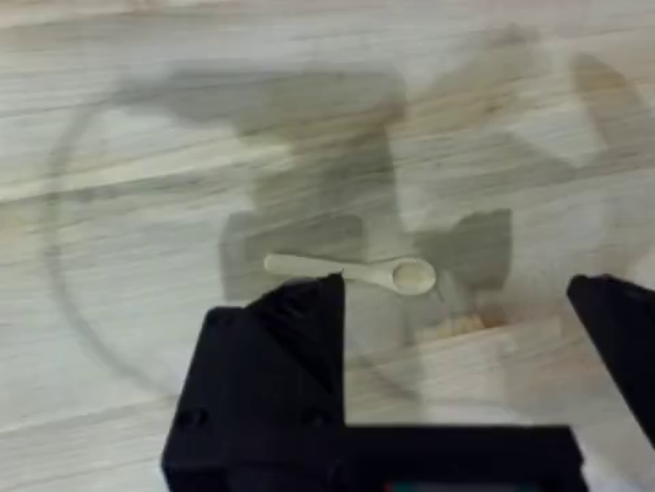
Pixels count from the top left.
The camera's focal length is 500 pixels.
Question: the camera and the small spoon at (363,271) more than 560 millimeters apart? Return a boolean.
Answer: false

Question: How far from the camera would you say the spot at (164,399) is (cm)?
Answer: 32.4 centimeters

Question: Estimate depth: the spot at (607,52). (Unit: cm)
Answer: 32.3 centimeters

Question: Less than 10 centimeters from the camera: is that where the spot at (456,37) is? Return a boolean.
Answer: false

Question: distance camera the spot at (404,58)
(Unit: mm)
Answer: 309 millimeters

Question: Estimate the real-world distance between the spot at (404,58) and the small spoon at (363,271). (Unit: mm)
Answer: 136 millimeters

